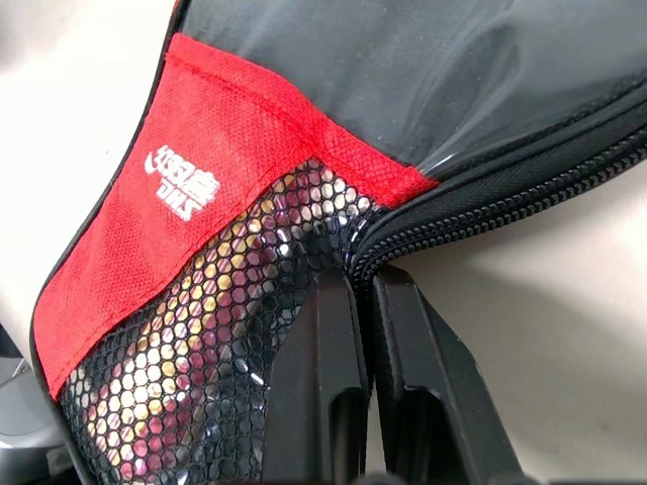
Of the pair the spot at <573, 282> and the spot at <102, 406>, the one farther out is the spot at <102, 406>.
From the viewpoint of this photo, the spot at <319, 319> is 70 mm away.
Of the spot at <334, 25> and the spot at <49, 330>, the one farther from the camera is the spot at <49, 330>.
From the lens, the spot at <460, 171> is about 81 mm away.
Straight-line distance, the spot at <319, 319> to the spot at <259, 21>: 103 mm.
